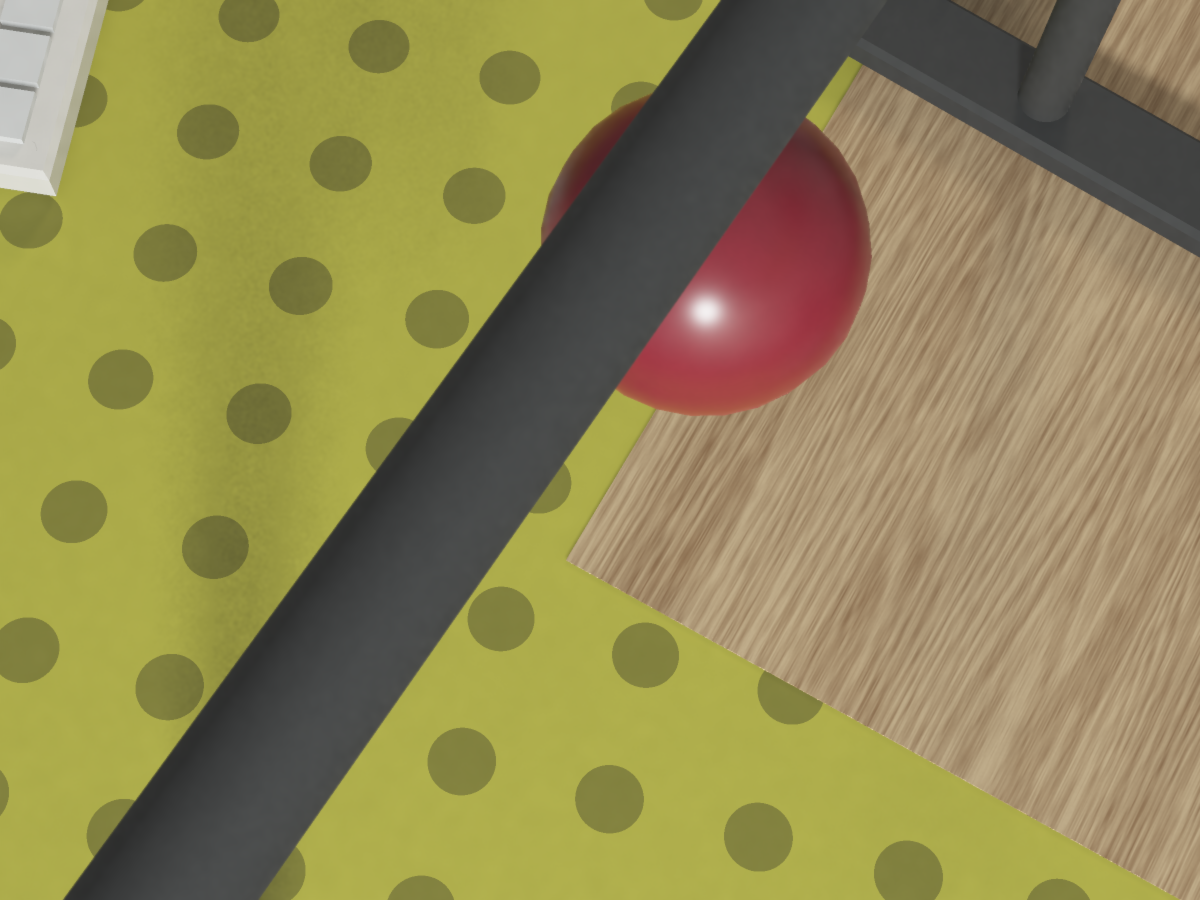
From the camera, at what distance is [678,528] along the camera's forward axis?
61.9 centimetres

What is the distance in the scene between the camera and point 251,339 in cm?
63.5

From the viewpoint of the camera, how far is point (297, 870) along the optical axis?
1.914 feet

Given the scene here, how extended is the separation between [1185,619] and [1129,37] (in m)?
0.188

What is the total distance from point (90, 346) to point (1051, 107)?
292 millimetres

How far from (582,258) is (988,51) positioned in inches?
17.92

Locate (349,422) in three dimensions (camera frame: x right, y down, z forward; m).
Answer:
(-0.072, -0.008, 0.627)

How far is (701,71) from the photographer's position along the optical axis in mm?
243

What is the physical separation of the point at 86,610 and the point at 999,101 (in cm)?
30.7

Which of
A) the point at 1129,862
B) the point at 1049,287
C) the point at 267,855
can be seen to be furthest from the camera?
the point at 1049,287

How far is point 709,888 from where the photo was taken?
1.920 ft

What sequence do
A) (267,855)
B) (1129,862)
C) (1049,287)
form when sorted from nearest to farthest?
1. (267,855)
2. (1129,862)
3. (1049,287)

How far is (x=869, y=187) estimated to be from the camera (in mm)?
657

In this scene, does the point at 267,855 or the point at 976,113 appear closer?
the point at 267,855

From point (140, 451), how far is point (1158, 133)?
0.316 metres

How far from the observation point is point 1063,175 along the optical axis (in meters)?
0.656

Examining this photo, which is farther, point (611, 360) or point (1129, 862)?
point (1129, 862)

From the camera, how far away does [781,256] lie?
10.32 inches

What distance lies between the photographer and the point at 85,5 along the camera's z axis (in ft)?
2.150

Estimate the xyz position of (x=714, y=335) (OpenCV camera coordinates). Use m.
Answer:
(0.014, -0.014, 0.264)

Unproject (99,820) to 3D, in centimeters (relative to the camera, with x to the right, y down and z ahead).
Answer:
(-13.5, 10.0, 58.6)

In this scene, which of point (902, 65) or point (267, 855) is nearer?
point (267, 855)

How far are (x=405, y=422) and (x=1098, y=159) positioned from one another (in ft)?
0.725
